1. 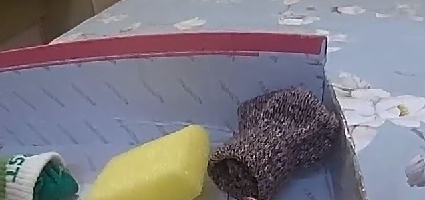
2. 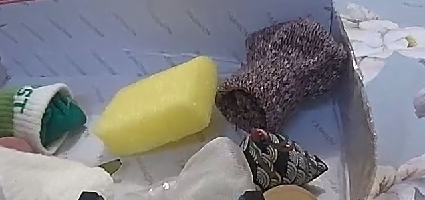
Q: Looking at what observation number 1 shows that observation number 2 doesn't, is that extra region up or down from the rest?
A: Up
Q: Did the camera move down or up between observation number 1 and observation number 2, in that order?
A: Down
